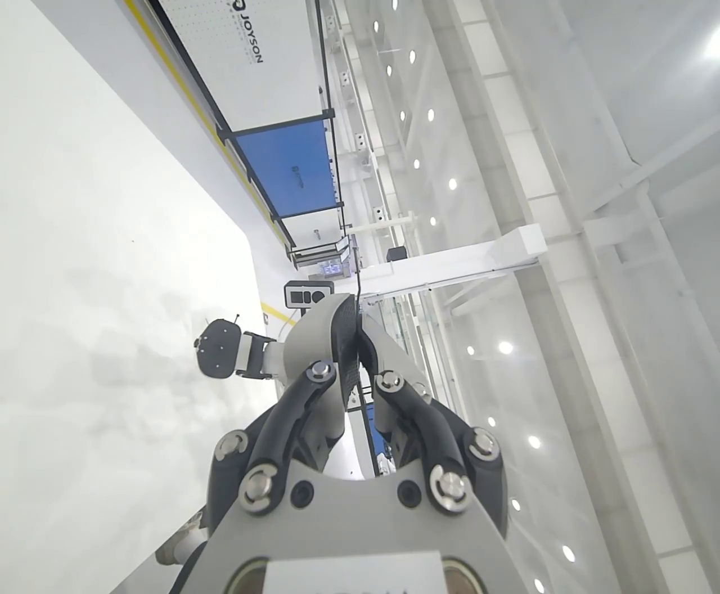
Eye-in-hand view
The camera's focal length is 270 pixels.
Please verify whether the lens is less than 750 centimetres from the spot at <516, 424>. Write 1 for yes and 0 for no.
1
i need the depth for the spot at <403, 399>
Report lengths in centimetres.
The depth is 8.0 centimetres.
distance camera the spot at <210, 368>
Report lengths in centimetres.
It's 24.2 centimetres away.
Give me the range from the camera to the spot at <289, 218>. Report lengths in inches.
About 130.3 inches.
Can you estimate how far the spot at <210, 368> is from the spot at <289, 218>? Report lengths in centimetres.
About 341.6 centimetres apart.
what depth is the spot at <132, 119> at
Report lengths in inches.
Roughly 14.5 inches.
